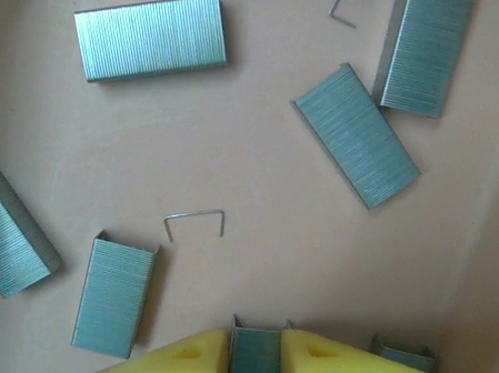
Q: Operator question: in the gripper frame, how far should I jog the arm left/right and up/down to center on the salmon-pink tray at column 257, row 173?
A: right by 0.1 centimeters and up by 3.5 centimeters
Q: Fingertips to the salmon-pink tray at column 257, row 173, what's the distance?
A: 3.8 centimeters
